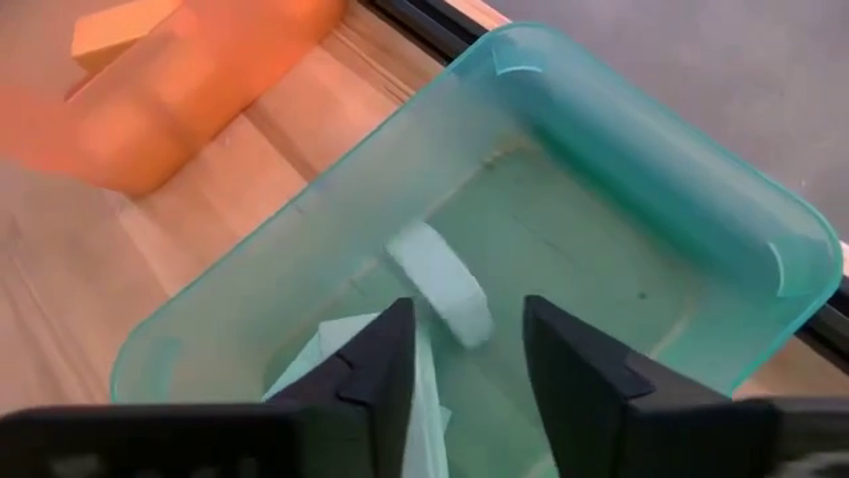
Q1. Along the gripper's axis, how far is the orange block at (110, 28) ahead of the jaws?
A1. 16.6 cm

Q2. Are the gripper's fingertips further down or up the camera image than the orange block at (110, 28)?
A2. down

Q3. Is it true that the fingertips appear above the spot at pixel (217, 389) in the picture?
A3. yes

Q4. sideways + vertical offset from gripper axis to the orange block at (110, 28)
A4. left 19.0 cm, up 8.2 cm

